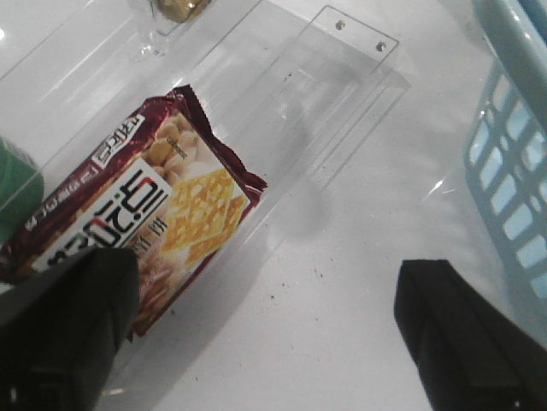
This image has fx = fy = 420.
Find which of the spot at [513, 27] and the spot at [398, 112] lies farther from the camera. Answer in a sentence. For the spot at [513, 27] versus the spot at [398, 112], the deeper object is the spot at [398, 112].
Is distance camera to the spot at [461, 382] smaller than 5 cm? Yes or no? no
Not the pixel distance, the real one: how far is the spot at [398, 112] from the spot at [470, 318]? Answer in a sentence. The direct distance between the spot at [398, 112] and the spot at [470, 318] works out to 30.3 cm.
